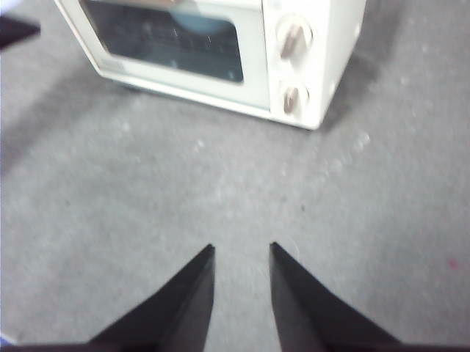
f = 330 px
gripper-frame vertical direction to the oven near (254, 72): up
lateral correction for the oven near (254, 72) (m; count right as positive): 0.016
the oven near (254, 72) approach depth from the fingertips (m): 0.301
